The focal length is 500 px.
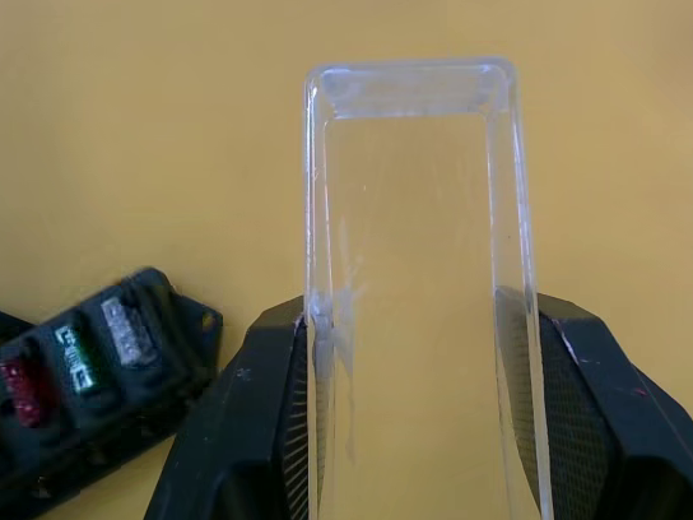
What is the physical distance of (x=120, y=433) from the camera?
0.140 m

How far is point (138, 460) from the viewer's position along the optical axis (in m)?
0.149

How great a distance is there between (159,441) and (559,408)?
0.386 feet

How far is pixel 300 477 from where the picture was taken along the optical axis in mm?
67

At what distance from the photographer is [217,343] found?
15.1cm

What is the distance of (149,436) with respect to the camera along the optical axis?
142 mm

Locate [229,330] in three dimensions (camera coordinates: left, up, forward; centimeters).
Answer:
(3.6, -2.2, 15.5)

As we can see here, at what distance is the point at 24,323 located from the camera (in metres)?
0.157

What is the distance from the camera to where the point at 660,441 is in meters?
0.058

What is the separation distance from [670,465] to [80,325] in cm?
13.8

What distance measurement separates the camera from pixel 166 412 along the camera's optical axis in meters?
0.142

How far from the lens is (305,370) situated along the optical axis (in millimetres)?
75

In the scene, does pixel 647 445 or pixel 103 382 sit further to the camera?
pixel 103 382

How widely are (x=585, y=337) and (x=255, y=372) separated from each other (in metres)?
0.047

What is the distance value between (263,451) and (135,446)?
0.101 m

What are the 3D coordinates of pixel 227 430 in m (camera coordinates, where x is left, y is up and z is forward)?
(0.015, -0.021, 0.062)

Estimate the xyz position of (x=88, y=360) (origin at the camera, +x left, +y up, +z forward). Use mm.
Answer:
(70, -27, 136)

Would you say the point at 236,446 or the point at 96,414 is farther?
the point at 96,414

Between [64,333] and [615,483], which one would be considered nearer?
[615,483]

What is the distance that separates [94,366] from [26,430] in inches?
0.93
